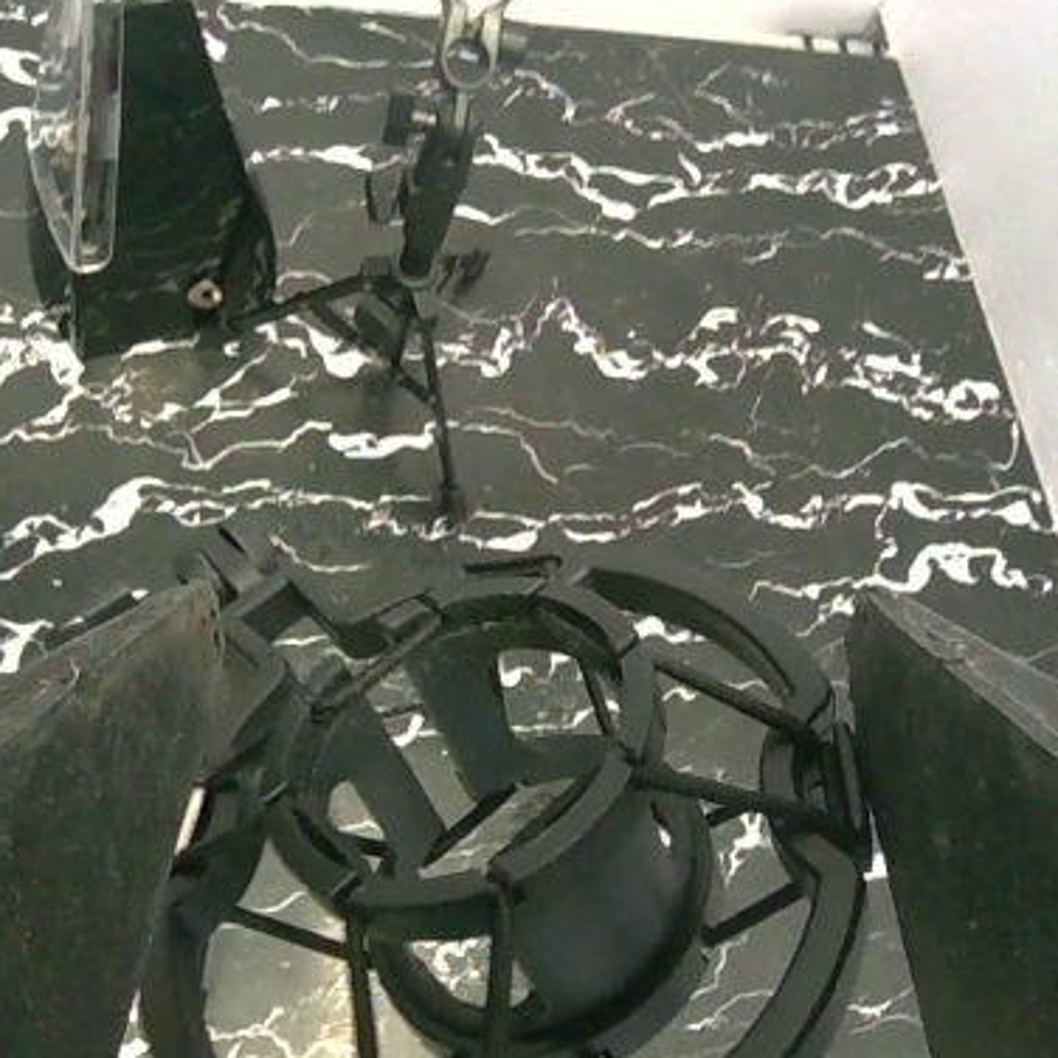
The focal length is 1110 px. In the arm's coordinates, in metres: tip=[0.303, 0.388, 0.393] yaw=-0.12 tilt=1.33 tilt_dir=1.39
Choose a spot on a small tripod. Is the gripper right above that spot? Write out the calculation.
Small tripod: at (415, 189)
Spot straight below the gripper: (291, 885)
Offset right in the image ≈ 0.008 m
Offset up in the image ≈ 0.237 m
Image right, in the arm's axes = (cos(yaw), sin(yaw)) = (cos(-0.12), sin(-0.12)) = (0.993, -0.120)
Image up, in the arm's axes = (-sin(yaw), cos(yaw)) = (0.120, 0.993)
Move = offset right * image right + offset up * image up = 0.008 * (0.993, -0.120) + 0.237 * (0.120, 0.993) = (0.036, 0.234) m
Target = tip + move = (0.303, 0.388) + (0.036, 0.234) = (0.339, 0.622) m
Length of the move = sqrt(0.036^2 + 0.234^2) = 0.237 m
Lined up (within 0.02 m)? 0.237 >= 0.02, so no
